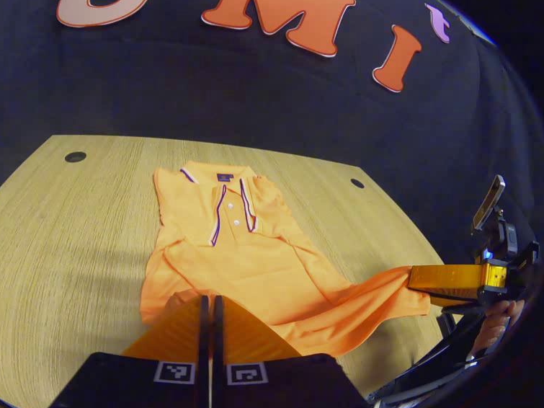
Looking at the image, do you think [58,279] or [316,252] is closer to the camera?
[58,279]

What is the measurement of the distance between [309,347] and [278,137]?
0.64 meters

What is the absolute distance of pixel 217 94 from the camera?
541 mm

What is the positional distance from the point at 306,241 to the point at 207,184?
0.806ft

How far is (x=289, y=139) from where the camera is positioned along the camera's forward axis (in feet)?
2.37

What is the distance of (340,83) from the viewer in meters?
0.58

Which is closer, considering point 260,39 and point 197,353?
point 197,353

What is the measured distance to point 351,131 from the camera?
73.6 cm

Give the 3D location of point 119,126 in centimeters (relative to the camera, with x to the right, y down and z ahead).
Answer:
(-42.0, -26.1, 51.9)

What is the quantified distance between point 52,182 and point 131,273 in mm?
321

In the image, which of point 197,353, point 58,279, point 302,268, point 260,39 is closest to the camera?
point 197,353

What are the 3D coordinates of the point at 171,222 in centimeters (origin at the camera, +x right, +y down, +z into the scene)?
(-16.0, 3.4, 34.4)

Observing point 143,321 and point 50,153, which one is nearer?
point 143,321

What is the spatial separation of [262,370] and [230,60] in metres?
0.64

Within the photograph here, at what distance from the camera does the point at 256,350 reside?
8.3 cm

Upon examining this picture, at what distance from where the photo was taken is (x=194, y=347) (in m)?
0.08

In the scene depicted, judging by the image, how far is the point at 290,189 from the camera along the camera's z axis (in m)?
0.59

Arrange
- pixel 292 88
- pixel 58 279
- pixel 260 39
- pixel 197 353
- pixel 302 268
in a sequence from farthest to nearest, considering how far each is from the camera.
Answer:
pixel 292 88
pixel 260 39
pixel 302 268
pixel 58 279
pixel 197 353

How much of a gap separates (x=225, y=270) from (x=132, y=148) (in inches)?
18.33

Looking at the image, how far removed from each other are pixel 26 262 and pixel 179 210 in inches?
11.28

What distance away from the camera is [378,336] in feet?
0.99

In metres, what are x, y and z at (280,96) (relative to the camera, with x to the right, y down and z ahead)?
(0.042, -0.338, 0.589)

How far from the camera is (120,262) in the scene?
0.865ft
